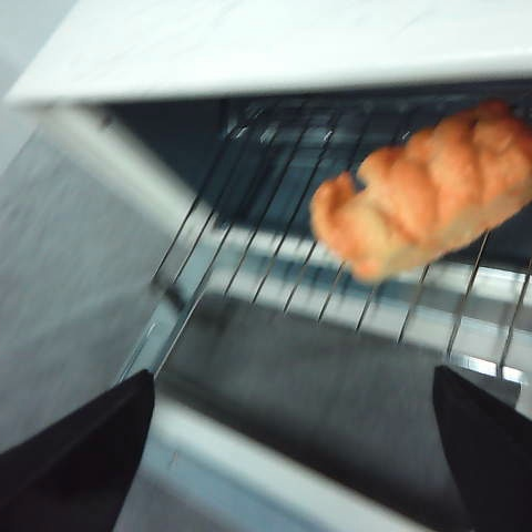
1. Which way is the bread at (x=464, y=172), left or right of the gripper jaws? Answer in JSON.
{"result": "right"}
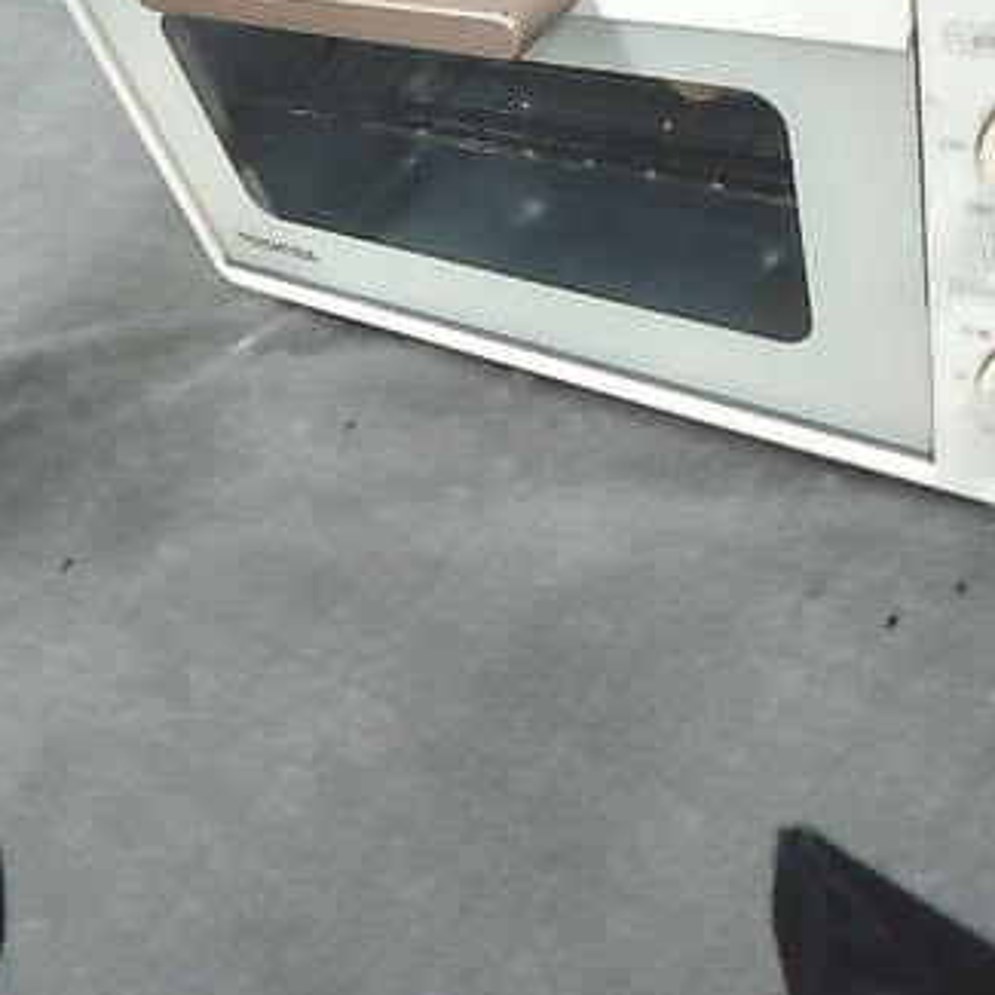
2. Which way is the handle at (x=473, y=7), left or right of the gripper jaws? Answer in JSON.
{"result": "right"}
